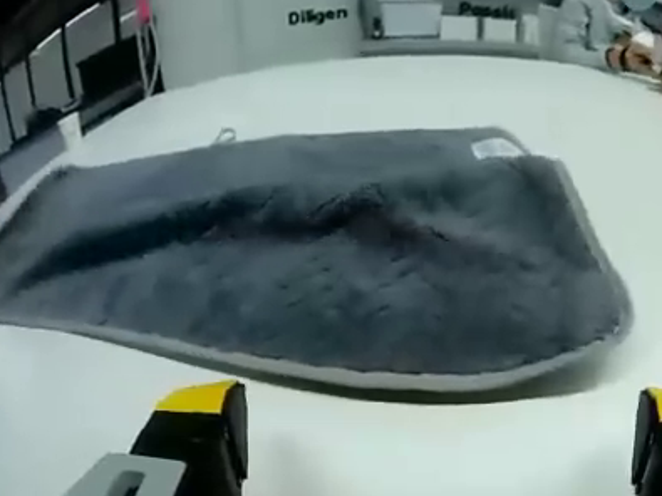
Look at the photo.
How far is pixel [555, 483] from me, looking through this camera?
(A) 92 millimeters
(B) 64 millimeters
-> (A)
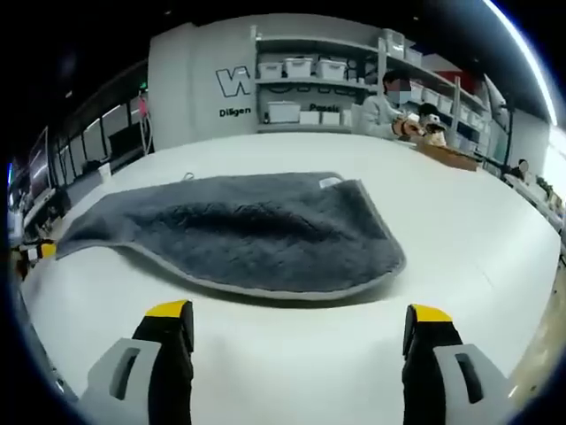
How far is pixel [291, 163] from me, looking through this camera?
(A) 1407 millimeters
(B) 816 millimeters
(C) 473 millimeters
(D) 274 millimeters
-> (C)
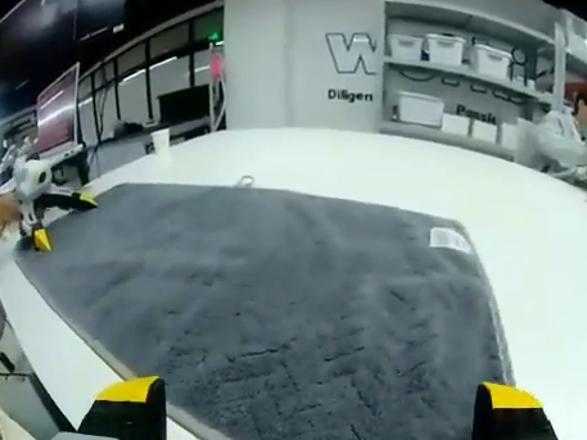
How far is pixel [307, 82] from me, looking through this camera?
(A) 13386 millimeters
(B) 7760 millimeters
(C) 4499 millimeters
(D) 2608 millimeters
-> (D)
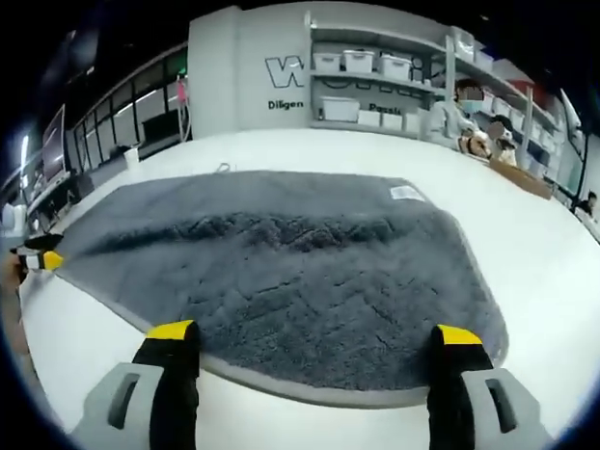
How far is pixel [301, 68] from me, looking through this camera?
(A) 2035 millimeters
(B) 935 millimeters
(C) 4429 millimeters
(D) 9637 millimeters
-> (A)
